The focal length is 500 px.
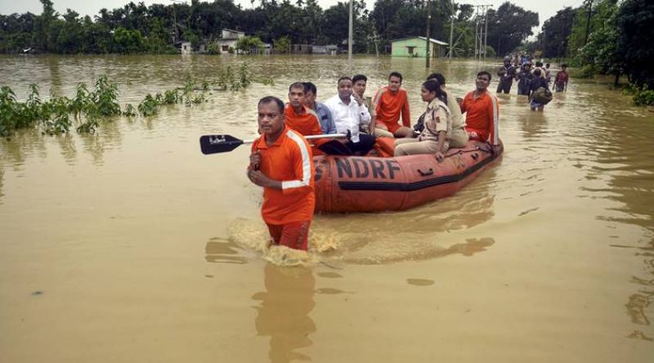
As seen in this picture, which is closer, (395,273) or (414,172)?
(395,273)

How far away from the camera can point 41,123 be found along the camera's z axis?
10.6 m

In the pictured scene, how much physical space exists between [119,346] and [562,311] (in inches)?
114

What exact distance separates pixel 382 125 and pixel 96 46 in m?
54.5

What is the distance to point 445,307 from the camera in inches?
137

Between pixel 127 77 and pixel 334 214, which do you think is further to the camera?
pixel 127 77

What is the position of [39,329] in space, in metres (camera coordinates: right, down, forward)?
(-1.82, 0.94, 3.15)

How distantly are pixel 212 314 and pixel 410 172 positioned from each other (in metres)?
2.92

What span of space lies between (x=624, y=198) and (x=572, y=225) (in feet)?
4.62

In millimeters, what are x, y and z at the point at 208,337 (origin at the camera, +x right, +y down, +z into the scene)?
(-741, 977, 3113)

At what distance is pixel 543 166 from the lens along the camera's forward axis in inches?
296

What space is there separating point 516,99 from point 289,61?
2828 cm

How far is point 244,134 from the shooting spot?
33.4ft

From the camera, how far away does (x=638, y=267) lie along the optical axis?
4062 mm

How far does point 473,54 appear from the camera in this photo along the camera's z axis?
69.9 m

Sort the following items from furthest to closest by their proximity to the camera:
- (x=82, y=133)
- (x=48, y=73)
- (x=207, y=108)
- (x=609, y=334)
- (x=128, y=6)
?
1. (x=128, y=6)
2. (x=48, y=73)
3. (x=207, y=108)
4. (x=82, y=133)
5. (x=609, y=334)

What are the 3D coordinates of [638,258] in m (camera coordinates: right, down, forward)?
(2.66, 0.66, 4.24)

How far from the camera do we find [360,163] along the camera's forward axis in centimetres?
538

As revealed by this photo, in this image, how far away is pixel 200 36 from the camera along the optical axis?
206ft

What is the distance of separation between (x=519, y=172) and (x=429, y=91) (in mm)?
2251

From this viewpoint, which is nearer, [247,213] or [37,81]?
[247,213]

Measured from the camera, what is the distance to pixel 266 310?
11.4 feet

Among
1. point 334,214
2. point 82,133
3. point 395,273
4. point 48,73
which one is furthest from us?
point 48,73
